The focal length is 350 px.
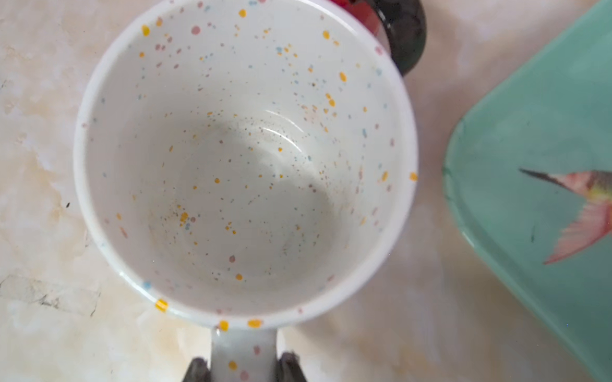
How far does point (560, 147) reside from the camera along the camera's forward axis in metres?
0.19

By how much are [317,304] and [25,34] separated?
29.6cm

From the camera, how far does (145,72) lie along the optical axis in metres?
0.10

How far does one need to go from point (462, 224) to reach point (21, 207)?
25.0 cm

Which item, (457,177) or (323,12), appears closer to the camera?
(323,12)

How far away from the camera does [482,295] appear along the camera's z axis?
6.76 inches

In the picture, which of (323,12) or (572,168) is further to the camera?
(572,168)

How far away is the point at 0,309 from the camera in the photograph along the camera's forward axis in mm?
178

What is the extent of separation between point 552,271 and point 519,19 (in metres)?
0.12

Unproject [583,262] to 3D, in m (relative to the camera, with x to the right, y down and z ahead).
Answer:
(0.113, 0.027, 0.172)

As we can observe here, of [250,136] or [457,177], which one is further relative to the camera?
[457,177]

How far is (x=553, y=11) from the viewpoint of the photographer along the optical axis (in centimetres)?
20.8

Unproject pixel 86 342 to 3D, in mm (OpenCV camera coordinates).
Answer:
(-117, 75, 172)

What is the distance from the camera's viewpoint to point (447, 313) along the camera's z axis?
17.0cm

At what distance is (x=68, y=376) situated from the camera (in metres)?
0.17

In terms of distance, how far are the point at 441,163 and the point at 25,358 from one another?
9.47 inches

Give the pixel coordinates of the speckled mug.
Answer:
(244,148)

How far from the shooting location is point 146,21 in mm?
95
